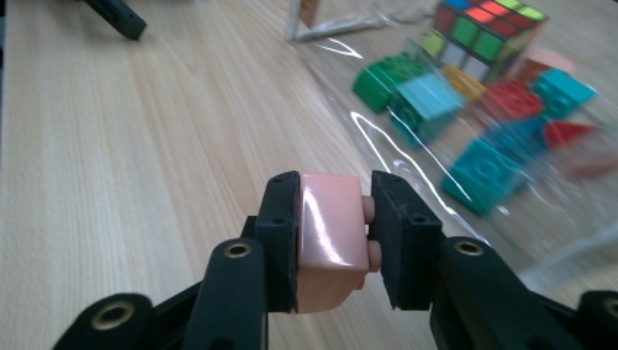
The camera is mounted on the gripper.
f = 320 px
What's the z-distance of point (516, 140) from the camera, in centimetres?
Maybe 20.1 cm.
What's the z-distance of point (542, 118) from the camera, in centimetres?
Maybe 21.5 cm.
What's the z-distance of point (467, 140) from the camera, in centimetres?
Maybe 22.0 cm.
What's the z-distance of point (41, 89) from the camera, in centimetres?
Maybe 22.2 cm.
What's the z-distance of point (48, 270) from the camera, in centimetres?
Maybe 15.1 cm.
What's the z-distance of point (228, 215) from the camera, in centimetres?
Maybe 17.6 cm.
